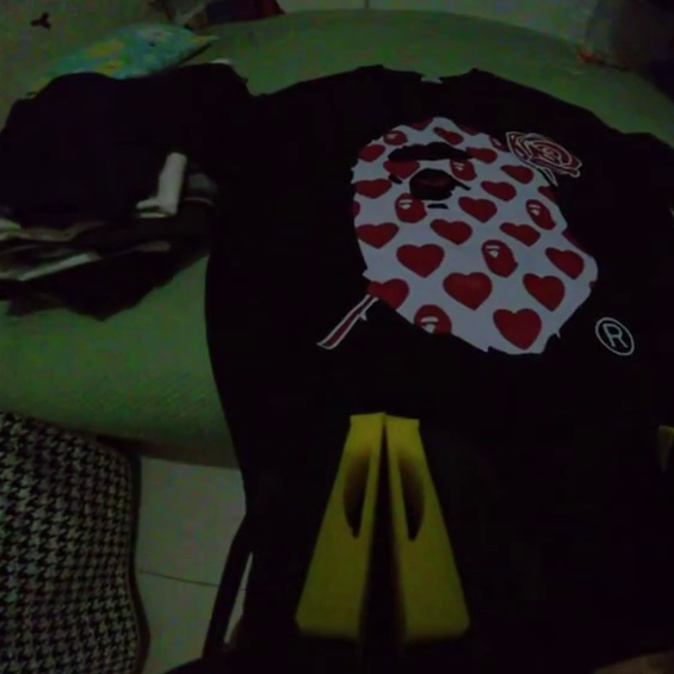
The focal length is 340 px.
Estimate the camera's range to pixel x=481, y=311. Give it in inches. about 16.5 in
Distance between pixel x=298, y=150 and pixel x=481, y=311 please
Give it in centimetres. about 49.0 cm
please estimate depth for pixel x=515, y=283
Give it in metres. about 0.436 m
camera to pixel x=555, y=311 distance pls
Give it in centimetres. about 40.6 cm
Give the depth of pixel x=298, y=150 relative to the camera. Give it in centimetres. about 65.1 cm
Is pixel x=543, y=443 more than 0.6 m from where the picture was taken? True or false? false
